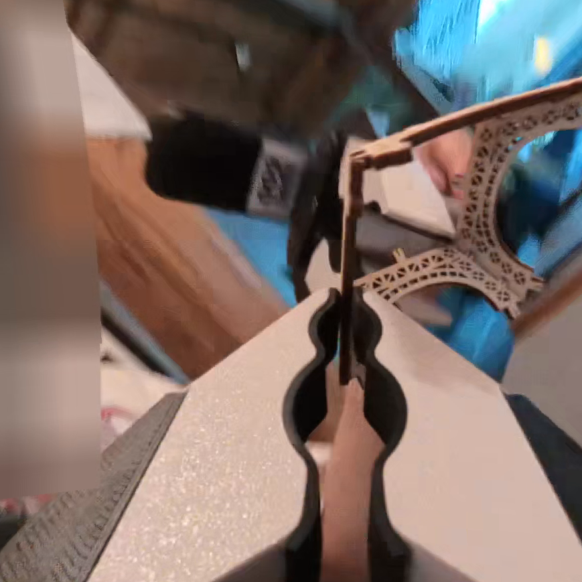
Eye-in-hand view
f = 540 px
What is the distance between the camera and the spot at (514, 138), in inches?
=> 5.6 in.
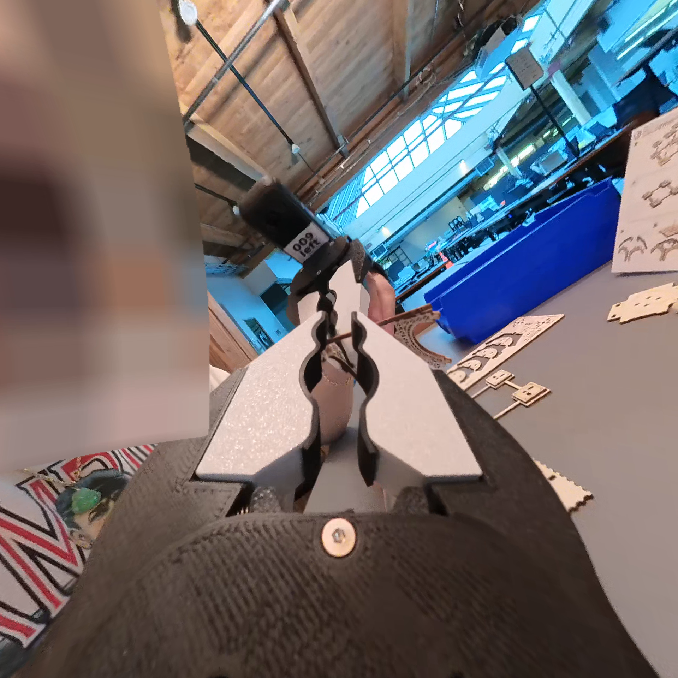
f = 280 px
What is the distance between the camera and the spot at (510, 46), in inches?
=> 161.4 in.
